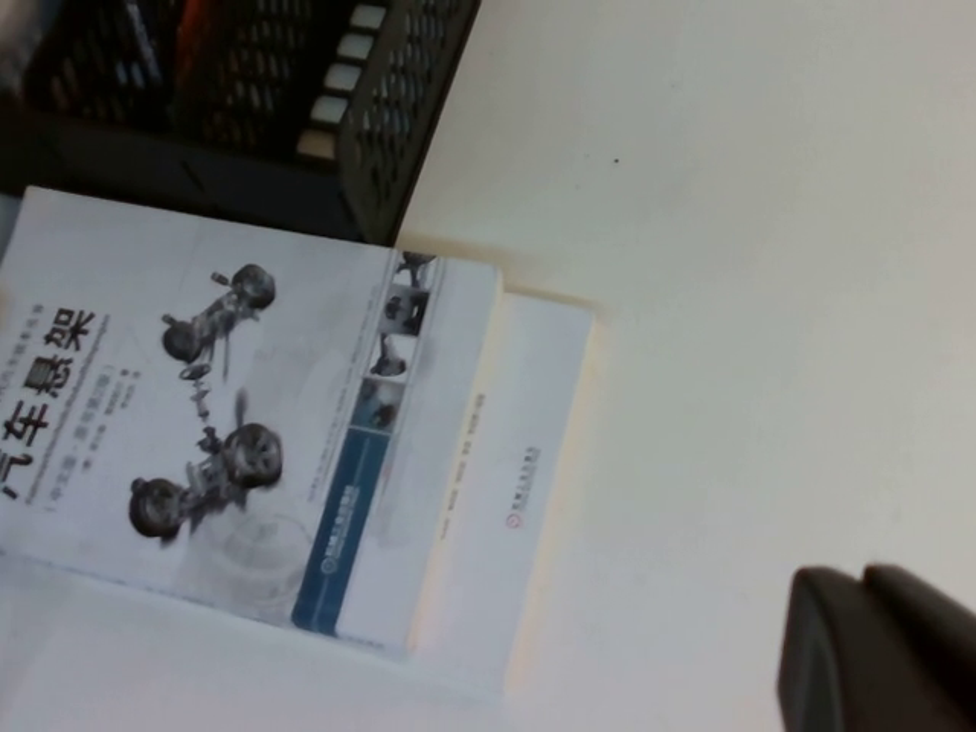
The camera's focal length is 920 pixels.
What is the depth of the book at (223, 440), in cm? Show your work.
Real span ≈ 18.7 cm
Edges: (196, 601), (259, 228)
Span in the image = √((259 - 196)² + (601 - 228)²) = 378 px
Depth = focal length × real span / span in the image = 920 × 18.7 / 378 = 45.5 cm
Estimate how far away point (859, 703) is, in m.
0.08
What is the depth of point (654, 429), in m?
0.44
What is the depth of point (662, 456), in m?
0.43
